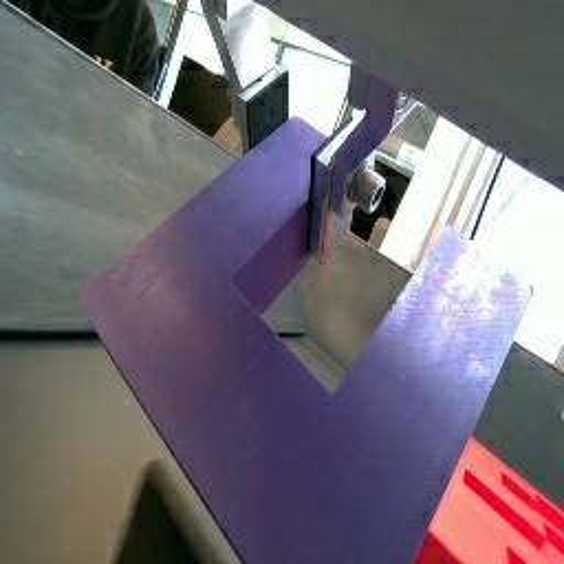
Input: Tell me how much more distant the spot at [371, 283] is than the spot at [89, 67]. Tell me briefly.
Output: Around 210 millimeters, I think.
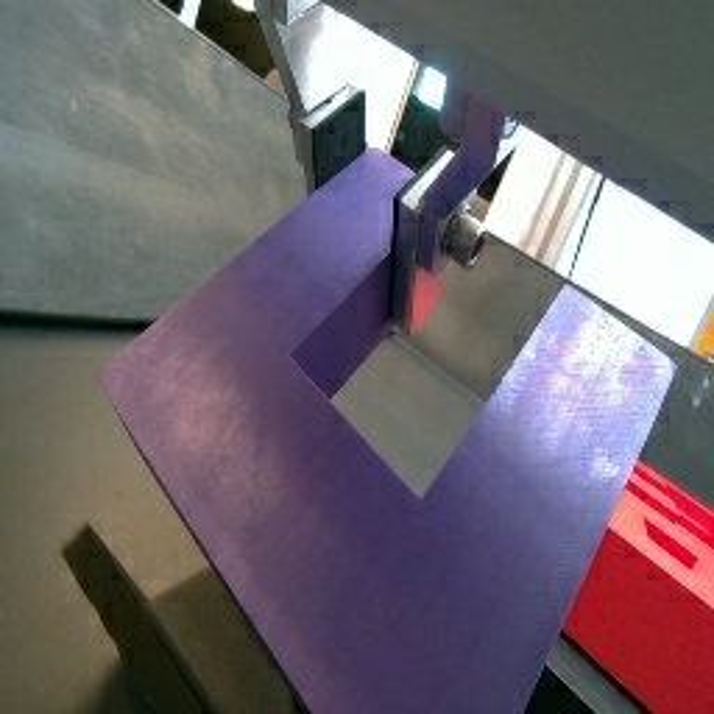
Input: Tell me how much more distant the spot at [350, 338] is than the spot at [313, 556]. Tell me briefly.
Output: Around 40 millimeters, I think.
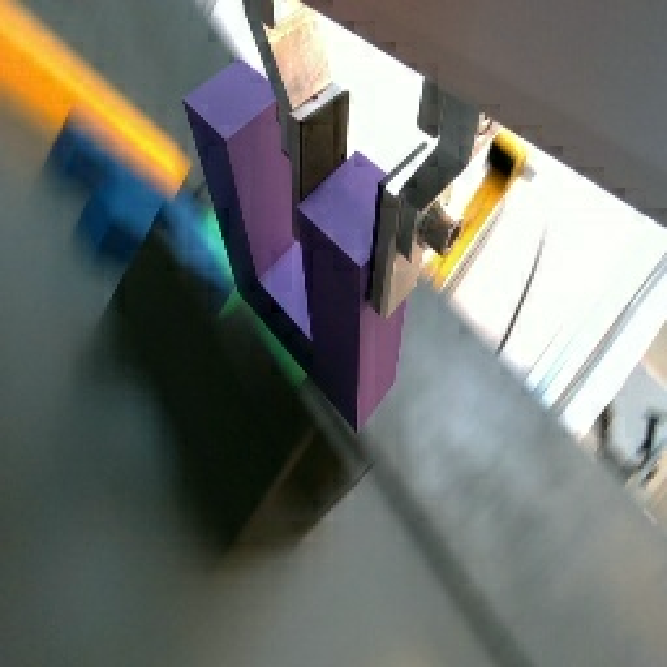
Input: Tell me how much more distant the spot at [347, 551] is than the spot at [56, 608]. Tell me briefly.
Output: Around 132 millimeters, I think.
